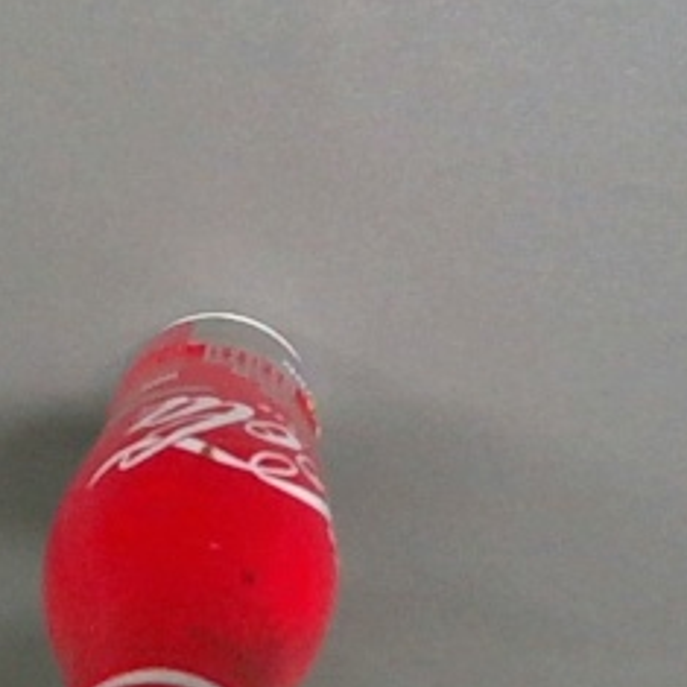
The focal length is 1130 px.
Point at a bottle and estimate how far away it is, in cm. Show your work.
Position in the image: (188, 545)
Edges: (49, 632), (317, 648)
Size in pixels = √((317 − 49)² + (648 − 632)²) = 268 px
Real size ≈ 3.7 cm
Distance = focal length × real size ÷ size in pixels = 1130 × 3.7 ÷ 268 = 15.6 cm
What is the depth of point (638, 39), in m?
0.281
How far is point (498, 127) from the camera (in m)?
0.286
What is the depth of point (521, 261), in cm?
29.4
